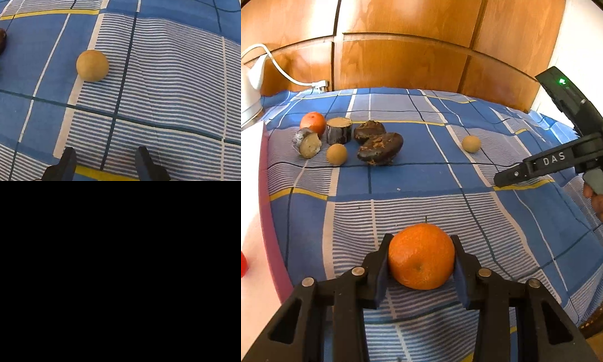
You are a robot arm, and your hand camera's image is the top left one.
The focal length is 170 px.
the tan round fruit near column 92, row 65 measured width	27 millimeters
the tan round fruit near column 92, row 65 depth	127 millimeters
